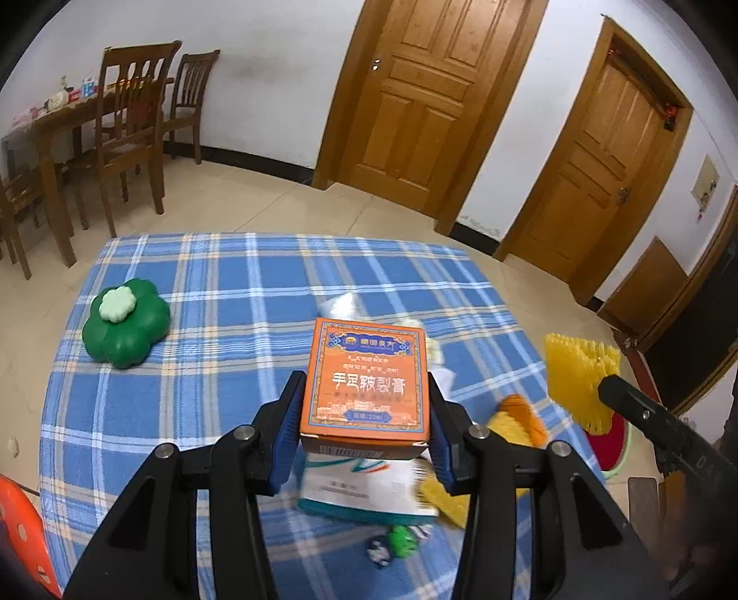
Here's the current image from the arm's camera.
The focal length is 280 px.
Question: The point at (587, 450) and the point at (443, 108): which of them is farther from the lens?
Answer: the point at (443, 108)

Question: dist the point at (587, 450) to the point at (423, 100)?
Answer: 1.92 meters

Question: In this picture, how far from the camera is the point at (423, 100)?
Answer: 1.45 meters

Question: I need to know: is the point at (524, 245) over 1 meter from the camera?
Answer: yes

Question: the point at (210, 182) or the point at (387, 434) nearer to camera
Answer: the point at (387, 434)

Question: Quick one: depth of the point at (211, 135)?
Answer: 1.64 meters

